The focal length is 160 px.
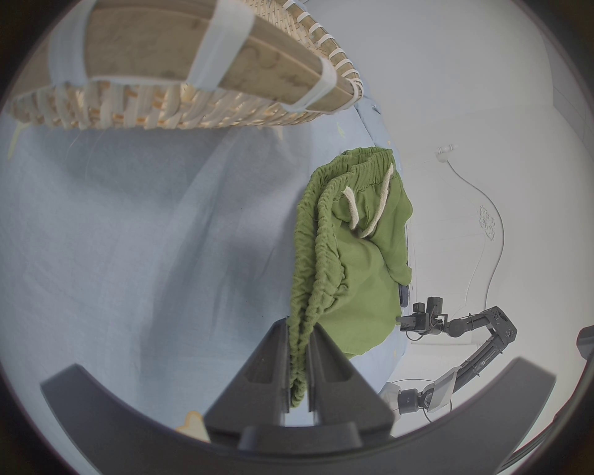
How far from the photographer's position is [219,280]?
86mm

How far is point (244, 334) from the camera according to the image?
9.0 centimetres

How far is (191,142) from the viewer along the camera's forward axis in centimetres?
7.9

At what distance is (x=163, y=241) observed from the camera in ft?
0.217

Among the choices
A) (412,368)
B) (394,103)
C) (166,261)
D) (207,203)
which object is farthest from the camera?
(394,103)

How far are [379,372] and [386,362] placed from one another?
86 millimetres

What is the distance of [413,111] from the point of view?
109.5 centimetres

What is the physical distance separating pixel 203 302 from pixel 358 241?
0.167 m

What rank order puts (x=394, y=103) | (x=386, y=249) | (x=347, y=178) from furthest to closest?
(x=394, y=103), (x=386, y=249), (x=347, y=178)

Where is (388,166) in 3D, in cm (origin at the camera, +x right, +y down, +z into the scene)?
(9.8, -7.7, 15.0)

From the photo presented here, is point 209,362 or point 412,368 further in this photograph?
point 412,368

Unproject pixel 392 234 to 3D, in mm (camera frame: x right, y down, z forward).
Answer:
(135, -5, 206)

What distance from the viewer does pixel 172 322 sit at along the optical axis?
62 mm

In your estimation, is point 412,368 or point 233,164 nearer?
point 233,164

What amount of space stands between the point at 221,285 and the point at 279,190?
0.286ft

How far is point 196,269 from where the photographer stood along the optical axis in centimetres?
7.7

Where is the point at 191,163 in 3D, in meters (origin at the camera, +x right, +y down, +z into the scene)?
(-0.062, -0.044, 0.080)

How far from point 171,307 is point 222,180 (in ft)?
0.262

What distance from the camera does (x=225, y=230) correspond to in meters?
0.093

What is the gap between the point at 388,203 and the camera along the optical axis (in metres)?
0.175

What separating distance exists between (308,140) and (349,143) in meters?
0.188
